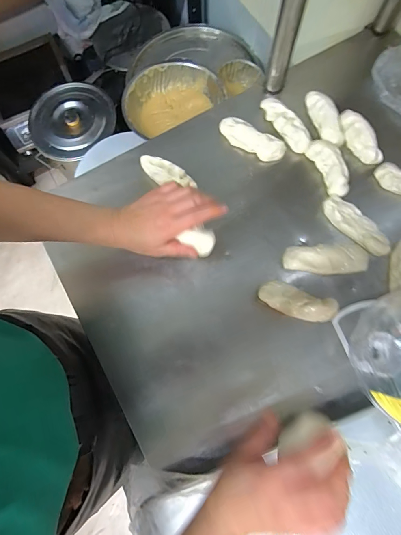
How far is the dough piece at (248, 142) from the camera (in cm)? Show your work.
Opposite edges: (219, 123), (283, 156)
Actual size ≈ 12.9 cm
Apparent size = sqrt((283 - 219)^2 + (156 - 123)^2) = 72 px
Focal length ≈ 300 px
Distance = focal length * actual size / apparent size = 300 * 12.9 / 72 = 53.8 cm
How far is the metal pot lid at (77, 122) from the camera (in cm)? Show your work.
Opposite edges: (28, 122), (116, 122)
Actual size ≈ 32.8 cm
Apparent size = 116 - 28 = 88 px
Distance = focal length * actual size / apparent size = 300 * 32.8 / 88 = 111.8 cm
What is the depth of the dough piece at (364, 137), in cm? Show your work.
Opposite edges: (350, 109), (369, 165)
Actual size ≈ 10.3 cm
Apparent size = sqrt((369 - 350)^2 + (165 - 109)^2) = 59 px
Distance = focal length * actual size / apparent size = 300 * 10.3 / 59 = 52.4 cm
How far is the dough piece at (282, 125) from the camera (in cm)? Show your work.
Opposite edges: (265, 98), (307, 149)
Actual size ≈ 11.8 cm
Apparent size = sqrt((307 - 265)^2 + (149 - 98)^2) = 66 px
Distance = focal length * actual size / apparent size = 300 * 11.8 / 66 = 53.6 cm
